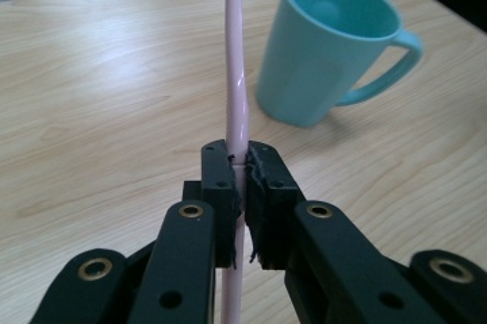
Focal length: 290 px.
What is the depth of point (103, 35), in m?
0.301
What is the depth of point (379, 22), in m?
0.220
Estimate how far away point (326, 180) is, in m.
0.248
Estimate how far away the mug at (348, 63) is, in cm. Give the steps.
Physical size: about 11.7 cm
Edge pixels: (263, 63), (417, 63)
Apparent size = 417 - 263 = 154 px
Depth = focal length * physical size / apparent size = 290 * 11.7 / 154 = 22.0 cm
